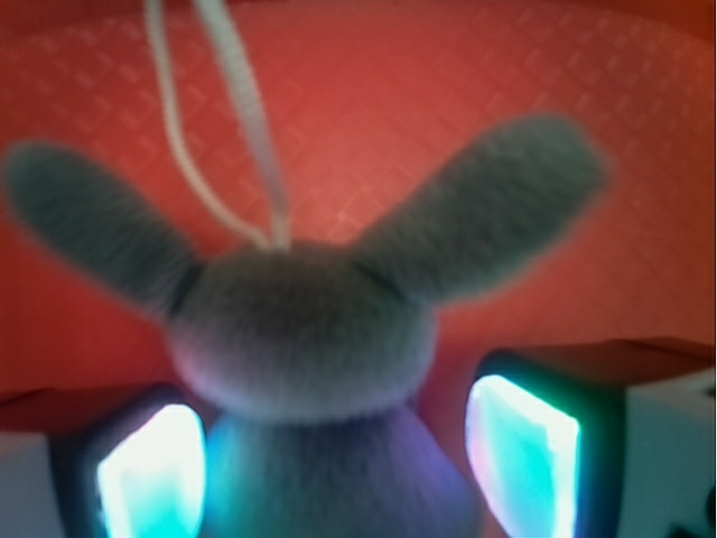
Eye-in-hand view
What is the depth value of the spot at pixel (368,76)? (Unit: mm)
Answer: approximately 94 mm
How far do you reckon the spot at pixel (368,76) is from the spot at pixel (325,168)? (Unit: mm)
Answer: approximately 29 mm
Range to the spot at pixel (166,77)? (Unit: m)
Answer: approximately 0.093 m
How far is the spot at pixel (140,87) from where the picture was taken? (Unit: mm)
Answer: approximately 92 mm
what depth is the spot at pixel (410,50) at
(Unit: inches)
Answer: approximately 3.7 in
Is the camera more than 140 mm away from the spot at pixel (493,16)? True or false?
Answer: false
